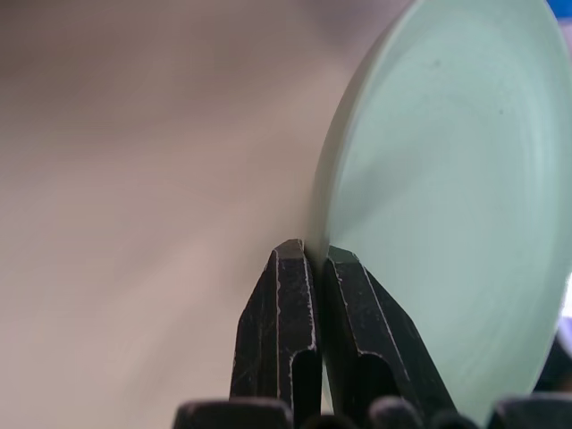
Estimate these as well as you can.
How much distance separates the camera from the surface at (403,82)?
118 millimetres.
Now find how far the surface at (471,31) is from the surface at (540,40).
46 millimetres.
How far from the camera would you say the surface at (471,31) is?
129 millimetres.
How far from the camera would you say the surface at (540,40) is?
150 millimetres.
